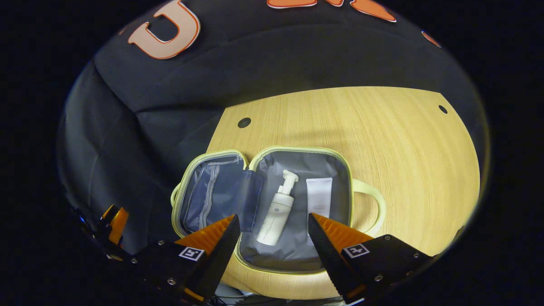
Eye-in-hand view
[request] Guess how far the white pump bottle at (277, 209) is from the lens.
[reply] Around 0.268 m.
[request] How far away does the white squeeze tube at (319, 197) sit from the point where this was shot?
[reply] Close to 0.282 m.
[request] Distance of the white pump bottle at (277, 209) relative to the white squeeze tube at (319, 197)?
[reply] 0.093 m or so.
